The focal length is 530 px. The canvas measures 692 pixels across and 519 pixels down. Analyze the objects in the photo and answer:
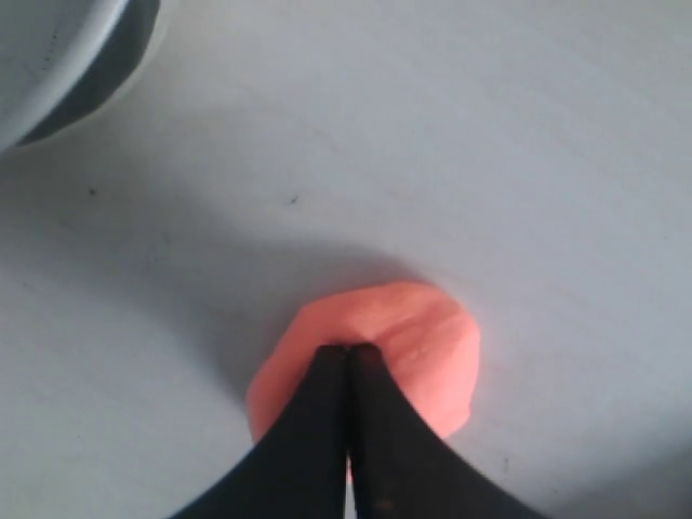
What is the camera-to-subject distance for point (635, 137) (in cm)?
11.4

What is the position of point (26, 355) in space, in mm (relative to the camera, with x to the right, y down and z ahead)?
(-80, 29, 136)

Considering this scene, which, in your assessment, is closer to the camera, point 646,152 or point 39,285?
point 646,152

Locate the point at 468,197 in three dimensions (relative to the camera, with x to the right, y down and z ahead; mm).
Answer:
(28, -9, 119)

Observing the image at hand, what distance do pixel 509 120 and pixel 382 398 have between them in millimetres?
67

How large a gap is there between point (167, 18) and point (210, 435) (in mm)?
100

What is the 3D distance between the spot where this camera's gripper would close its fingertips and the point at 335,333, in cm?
1.4

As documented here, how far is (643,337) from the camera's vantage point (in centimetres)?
11.6

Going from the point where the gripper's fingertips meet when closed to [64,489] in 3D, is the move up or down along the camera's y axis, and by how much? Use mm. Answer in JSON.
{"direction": "down", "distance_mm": 30}

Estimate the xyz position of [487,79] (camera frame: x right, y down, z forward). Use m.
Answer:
(0.031, -0.035, 0.117)

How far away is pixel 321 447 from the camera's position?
0.08m

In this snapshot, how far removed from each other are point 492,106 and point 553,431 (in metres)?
0.07

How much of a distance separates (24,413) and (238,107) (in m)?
0.10

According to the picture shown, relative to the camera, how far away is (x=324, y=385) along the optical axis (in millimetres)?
96

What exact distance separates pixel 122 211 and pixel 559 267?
4.05 inches

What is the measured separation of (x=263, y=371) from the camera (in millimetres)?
121

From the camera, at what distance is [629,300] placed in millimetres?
116

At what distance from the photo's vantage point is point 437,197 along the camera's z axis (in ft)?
0.40

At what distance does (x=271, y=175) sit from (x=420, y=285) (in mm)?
43

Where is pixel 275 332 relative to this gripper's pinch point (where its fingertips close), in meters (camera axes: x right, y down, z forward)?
(-0.018, -0.011, 0.007)

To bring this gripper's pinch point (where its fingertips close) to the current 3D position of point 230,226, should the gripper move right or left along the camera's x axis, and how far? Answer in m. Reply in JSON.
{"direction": "left", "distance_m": 0.029}

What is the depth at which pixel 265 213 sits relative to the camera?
0.13m

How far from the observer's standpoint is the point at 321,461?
0.239 feet

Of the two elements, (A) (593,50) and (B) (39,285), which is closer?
(A) (593,50)
